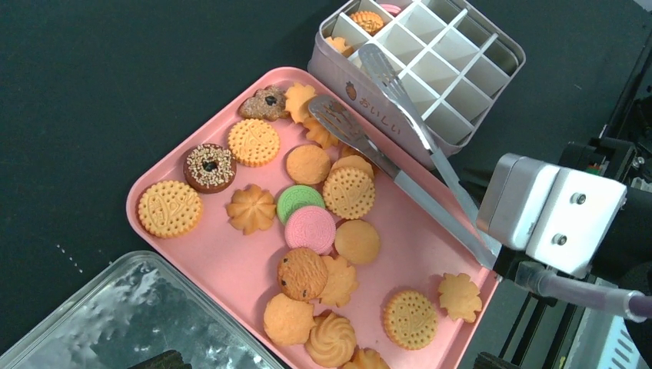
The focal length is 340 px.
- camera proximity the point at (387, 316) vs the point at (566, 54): point at (387, 316)
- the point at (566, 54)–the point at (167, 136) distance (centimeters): 54.3
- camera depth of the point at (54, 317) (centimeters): 23.4
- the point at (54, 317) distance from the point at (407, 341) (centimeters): 26.7
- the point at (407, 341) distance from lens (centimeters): 28.0
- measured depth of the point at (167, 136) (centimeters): 30.2
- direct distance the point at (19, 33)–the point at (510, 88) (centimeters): 53.3
